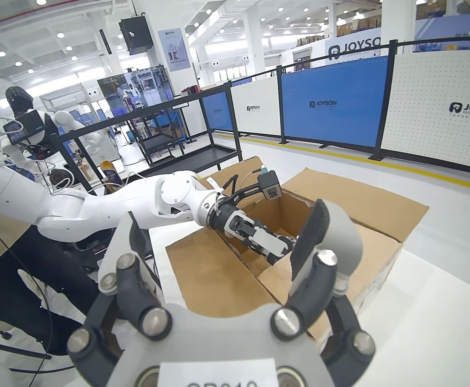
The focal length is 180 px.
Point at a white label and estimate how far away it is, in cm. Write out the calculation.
Position in the image: (258, 372)
Edge pixels: (159, 372), (276, 372)
Apparent size = 276 - 159 = 117 px
Physical size: about 3.4 cm
Distance = focal length * physical size / apparent size = 180 * 3.4 / 117 = 5.2 cm
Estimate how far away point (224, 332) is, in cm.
5.7
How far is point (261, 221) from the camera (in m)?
0.566
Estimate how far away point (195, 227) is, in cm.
69.4
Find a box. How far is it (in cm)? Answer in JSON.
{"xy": [222, 278], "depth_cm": 31.4}
